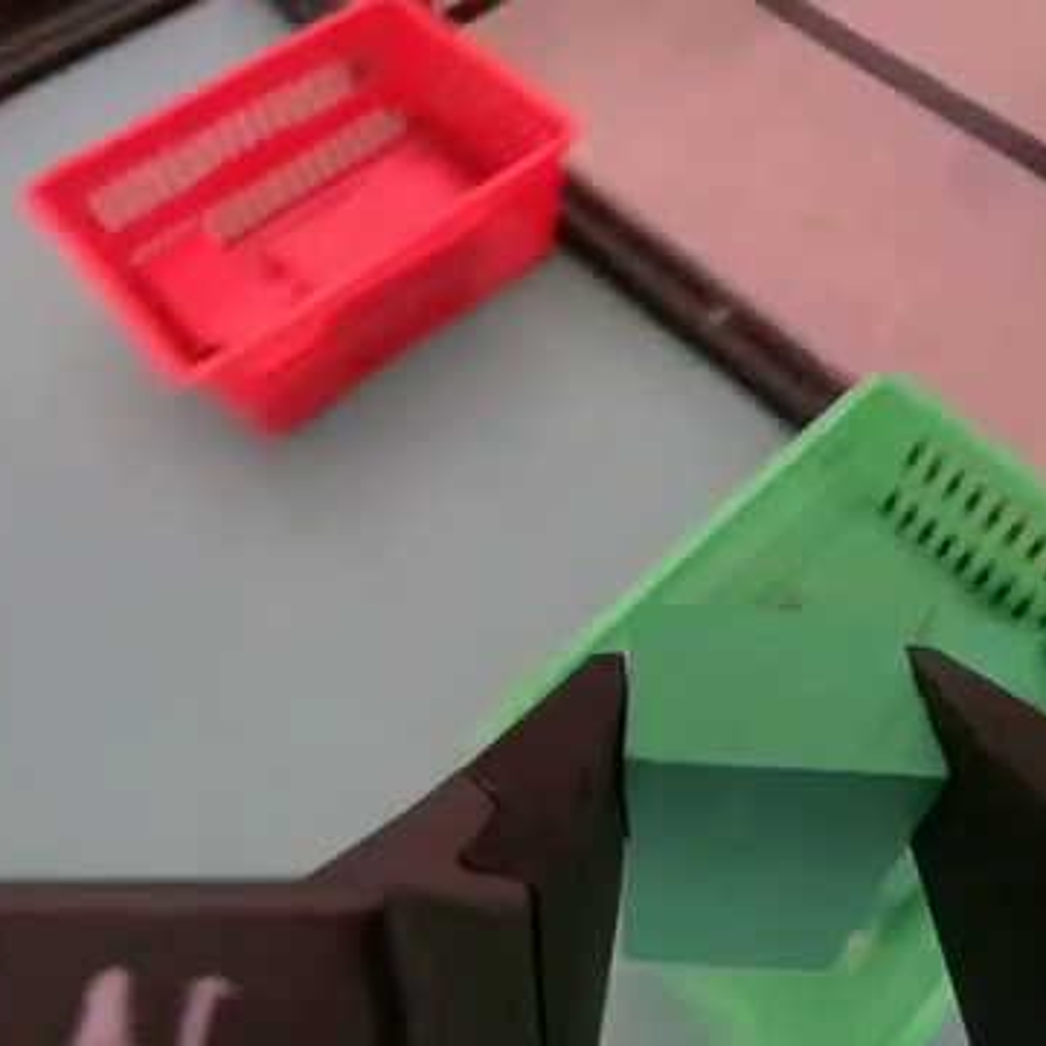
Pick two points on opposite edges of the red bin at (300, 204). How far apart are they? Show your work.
Actual span: about 14.7 cm
Opposite edges: (126, 328), (510, 70)
Apparent span = sqrt((510 - 126)^2 + (328 - 70)^2) = 463 px
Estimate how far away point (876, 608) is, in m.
0.278
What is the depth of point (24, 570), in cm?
28.9
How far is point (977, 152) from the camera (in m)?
1.309
